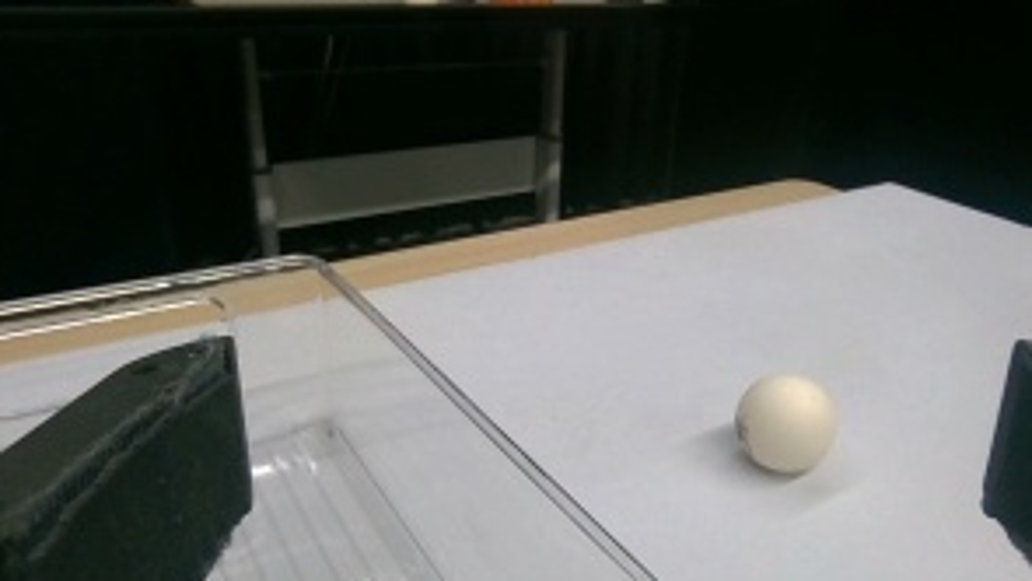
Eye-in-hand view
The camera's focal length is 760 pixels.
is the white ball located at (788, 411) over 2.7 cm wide yes
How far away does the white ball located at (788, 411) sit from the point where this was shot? The camera is 30.0 cm from the white ball located at (788, 411).
